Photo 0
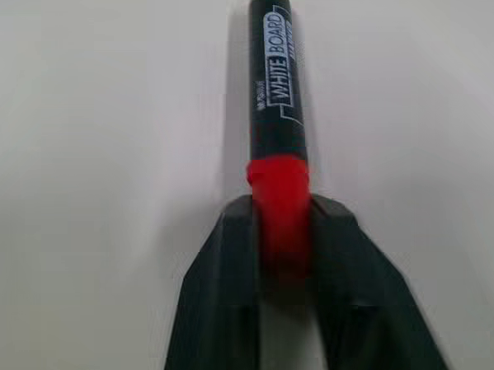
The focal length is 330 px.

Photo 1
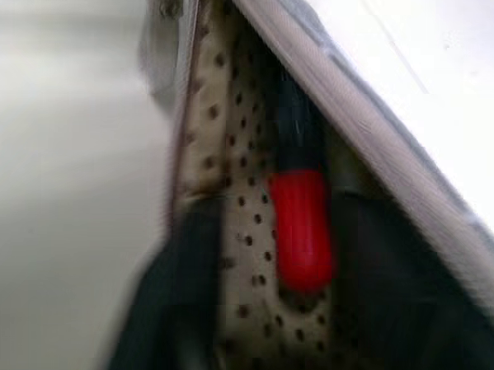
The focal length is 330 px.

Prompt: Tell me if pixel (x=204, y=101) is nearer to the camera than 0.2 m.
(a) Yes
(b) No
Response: a

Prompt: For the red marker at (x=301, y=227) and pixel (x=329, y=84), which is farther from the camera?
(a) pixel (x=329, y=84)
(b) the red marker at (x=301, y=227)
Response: b

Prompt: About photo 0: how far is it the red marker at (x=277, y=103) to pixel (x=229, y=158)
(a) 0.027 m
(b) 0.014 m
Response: a

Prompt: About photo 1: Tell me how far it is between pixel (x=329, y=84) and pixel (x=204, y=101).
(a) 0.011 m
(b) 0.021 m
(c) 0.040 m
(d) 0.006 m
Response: c

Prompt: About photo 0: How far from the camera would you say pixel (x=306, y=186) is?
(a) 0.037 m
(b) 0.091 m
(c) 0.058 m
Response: b

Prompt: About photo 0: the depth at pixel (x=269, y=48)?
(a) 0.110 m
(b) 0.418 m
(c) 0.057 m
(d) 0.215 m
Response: a

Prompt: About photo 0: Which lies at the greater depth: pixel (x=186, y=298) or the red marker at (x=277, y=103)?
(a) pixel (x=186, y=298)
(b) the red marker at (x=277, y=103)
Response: b

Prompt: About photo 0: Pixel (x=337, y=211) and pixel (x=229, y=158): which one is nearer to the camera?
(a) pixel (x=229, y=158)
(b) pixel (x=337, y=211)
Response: b

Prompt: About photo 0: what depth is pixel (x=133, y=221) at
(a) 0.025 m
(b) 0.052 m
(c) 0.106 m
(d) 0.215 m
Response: c

